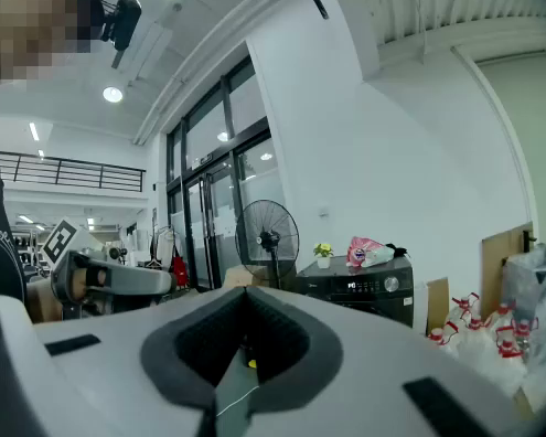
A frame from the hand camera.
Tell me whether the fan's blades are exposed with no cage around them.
No, the fan's blades are enclosed in a round cage.
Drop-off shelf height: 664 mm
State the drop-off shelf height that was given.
664 mm
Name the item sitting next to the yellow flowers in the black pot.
The pot is white, not black; a pink and white bag sits nearby.
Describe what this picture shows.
A wide-angle view from a gripper shows a bright, high-ceilinged room with a black standing fan, tall dark-framed glass doors, a black front-loading appliance with items on top, and bottles with red caps in plastic bags.
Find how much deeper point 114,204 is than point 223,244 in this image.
Approximately 0.49 metres.
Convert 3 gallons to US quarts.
3 US gallons is equal to 12 US quarts.
